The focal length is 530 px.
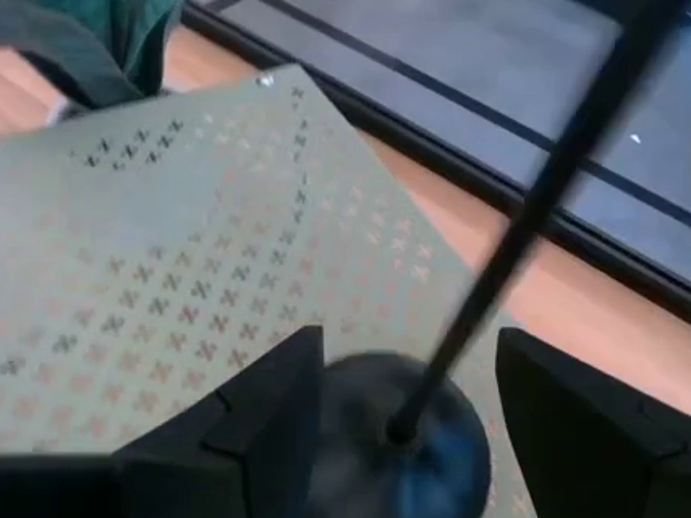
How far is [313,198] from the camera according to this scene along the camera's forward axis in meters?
0.227

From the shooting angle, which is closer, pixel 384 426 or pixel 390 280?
pixel 384 426

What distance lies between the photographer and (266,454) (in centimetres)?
6.7

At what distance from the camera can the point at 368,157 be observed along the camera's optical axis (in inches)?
9.71

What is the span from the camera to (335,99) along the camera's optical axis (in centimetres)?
45.8

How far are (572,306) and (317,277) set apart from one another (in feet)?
0.807

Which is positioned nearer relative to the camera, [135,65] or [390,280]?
[390,280]

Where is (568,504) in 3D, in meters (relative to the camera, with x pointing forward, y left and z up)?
(0.075, -0.033, -0.036)

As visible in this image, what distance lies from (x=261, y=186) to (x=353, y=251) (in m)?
0.051

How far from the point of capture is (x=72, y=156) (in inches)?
8.83

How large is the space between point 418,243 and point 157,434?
6.51 inches

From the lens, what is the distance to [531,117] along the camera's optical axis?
6.100 feet

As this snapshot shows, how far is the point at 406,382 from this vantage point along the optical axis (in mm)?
163

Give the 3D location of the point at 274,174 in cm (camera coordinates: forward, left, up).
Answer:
(23.3, 3.1, 3.7)

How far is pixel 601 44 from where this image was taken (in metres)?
2.208

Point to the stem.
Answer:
[562, 151]

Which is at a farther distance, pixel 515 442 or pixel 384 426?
pixel 384 426

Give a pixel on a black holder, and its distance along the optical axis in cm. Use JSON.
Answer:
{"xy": [394, 442], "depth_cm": 15.0}

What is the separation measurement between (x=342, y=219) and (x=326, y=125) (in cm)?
6.0
